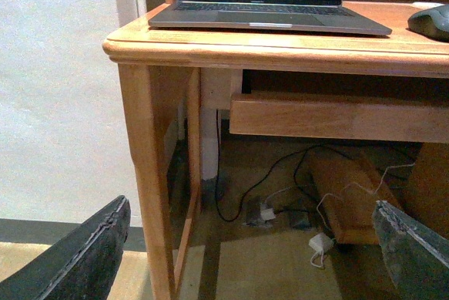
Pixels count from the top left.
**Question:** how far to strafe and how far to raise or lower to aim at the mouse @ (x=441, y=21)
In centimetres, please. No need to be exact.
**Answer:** Right by 25 cm; up by 2 cm.

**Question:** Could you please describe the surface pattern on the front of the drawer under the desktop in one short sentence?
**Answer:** It has a brown wood-grain pattern running along its length.

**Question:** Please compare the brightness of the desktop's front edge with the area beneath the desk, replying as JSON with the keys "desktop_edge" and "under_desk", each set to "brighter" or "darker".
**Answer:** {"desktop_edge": "brighter", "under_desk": "darker"}

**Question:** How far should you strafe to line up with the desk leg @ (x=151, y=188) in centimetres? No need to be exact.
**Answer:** Left by 11 cm.

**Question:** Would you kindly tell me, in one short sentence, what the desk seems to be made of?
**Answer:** The desk seems to be made of wood.

